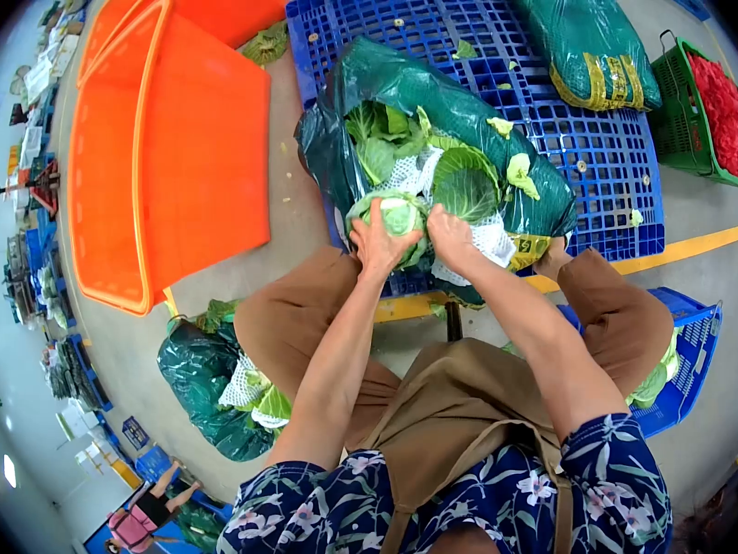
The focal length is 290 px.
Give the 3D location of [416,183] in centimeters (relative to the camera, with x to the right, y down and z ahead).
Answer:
(10.6, -20.9, 60.5)

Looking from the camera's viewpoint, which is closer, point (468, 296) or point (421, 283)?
point (468, 296)

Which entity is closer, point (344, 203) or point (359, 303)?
point (359, 303)

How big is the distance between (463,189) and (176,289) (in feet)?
4.433

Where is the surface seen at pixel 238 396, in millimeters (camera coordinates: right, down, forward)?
(-340, 311, 635)

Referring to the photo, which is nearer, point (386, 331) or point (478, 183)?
point (478, 183)

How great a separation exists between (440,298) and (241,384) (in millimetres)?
664

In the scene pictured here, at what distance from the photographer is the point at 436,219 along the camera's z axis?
0.487 m

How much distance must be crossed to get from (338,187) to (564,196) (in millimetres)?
524

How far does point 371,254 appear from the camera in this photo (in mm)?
462

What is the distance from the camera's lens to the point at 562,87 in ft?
1.521

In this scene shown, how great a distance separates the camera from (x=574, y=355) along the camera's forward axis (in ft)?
0.755

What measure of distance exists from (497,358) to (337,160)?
527 mm

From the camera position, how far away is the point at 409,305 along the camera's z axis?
96.4 cm

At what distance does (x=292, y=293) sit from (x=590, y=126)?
3.020ft

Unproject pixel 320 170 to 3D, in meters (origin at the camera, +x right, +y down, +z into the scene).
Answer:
(-0.113, -0.250, 0.630)

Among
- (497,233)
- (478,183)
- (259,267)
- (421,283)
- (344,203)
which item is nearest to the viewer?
(497,233)

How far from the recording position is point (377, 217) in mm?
490

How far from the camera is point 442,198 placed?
23.24 inches

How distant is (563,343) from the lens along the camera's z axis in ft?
0.810

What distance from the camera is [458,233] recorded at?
1.509ft

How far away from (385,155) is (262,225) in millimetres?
537

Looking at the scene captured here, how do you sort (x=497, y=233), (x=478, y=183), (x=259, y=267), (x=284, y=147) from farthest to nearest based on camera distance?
(x=259, y=267) → (x=284, y=147) → (x=478, y=183) → (x=497, y=233)
